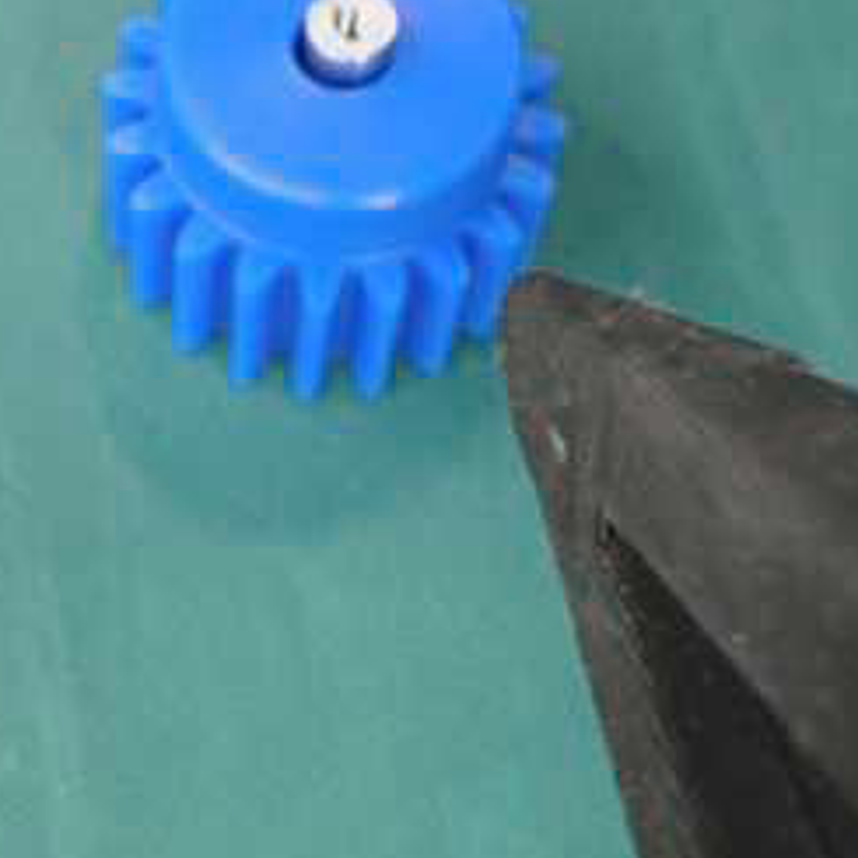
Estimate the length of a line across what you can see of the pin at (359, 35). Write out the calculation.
Physical size ≈ 1.2 cm
Edges: (302, 35), (397, 35)
Size in the image = 397 - 302 = 95 px
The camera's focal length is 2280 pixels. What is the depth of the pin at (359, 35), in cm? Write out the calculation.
Distance from the camera = focal length * physical size / size in the image = 2280 * 1.2 / 95 = 28.8 cm
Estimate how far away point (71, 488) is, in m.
0.320
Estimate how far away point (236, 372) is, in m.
0.327
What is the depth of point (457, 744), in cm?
30.4
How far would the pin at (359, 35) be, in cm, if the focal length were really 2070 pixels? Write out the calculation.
Distance from the camera = focal length * physical size / size in the image = 2070 * 1.2 / 95 = 26.1 cm
